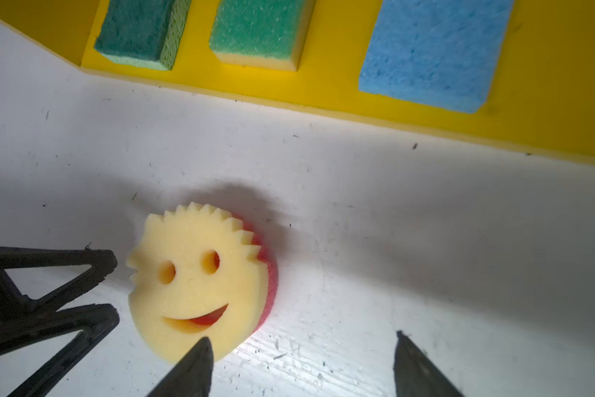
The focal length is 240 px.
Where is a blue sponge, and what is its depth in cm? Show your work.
Pixel: (437, 39)
Edges: (373, 31), (498, 57)
Size in pixels = √((498 - 373)² + (57 - 31)²) = 128 px
True size ≈ 7.5 cm
Distance from the camera = focal length · true size / size in pixels = 240 · 7.5 / 128 = 14.1 cm
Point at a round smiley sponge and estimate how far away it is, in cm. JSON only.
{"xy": [203, 278], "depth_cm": 16.4}
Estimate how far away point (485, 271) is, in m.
0.156
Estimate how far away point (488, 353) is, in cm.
15.2
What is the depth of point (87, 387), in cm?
22.0
